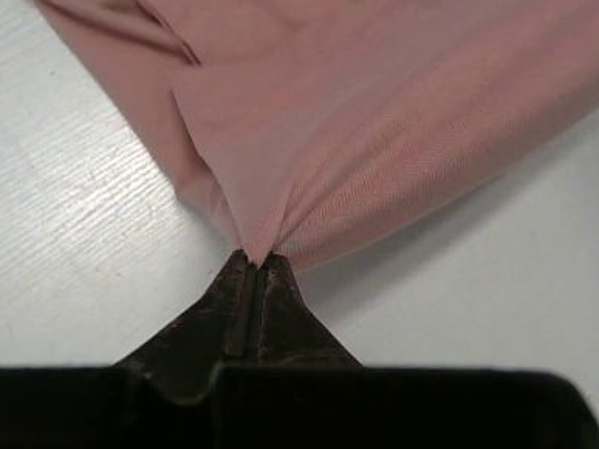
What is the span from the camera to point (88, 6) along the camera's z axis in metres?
0.32

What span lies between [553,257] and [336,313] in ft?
0.46

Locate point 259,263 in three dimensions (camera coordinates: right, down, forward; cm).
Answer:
(-0.9, 0.9, 13.3)

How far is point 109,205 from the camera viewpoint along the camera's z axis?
320 millimetres

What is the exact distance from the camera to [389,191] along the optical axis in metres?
0.16

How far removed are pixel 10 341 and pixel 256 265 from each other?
226mm

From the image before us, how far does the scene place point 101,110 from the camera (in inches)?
12.76

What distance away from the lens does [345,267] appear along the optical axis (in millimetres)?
344

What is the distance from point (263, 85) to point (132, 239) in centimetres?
10.8

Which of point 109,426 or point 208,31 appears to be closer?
point 109,426

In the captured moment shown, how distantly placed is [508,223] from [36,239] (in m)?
0.27

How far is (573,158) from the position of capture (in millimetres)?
380

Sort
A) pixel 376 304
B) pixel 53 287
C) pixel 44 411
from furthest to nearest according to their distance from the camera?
pixel 376 304 → pixel 53 287 → pixel 44 411

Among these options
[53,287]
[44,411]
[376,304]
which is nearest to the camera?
[44,411]

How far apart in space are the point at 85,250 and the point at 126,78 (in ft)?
0.32

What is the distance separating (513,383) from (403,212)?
0.14 meters

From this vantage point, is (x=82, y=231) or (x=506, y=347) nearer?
(x=82, y=231)

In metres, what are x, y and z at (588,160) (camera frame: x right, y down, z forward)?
(0.181, -0.040, 0.382)

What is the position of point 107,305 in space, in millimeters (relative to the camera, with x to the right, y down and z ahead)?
(-100, 42, 315)

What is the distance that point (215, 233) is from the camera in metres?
0.33

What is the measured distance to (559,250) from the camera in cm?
37.2

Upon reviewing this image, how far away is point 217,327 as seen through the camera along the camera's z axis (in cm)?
9.6

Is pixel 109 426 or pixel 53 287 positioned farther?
pixel 53 287
